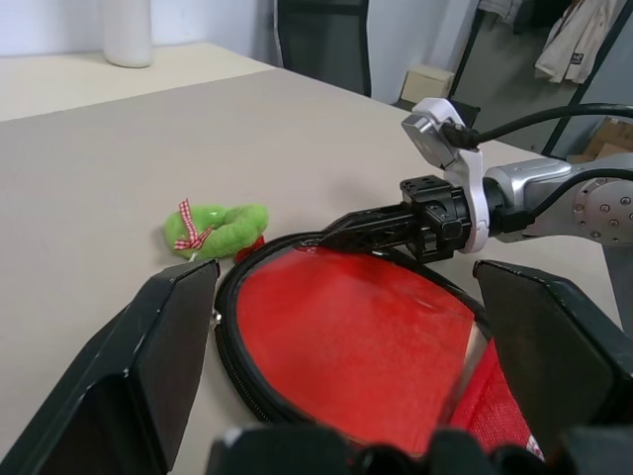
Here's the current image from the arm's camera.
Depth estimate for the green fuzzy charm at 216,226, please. 11.7in
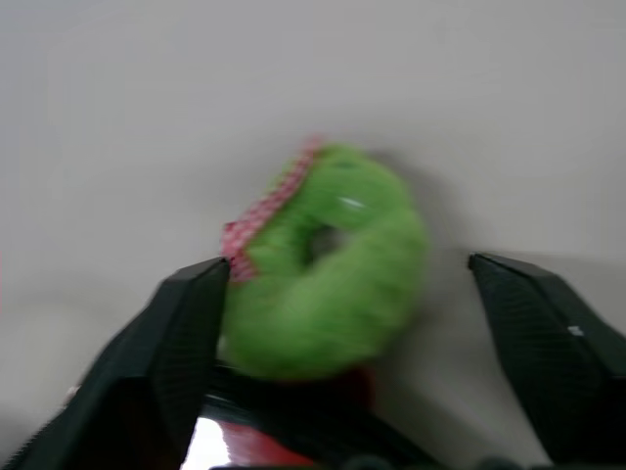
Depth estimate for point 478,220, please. 4.5in
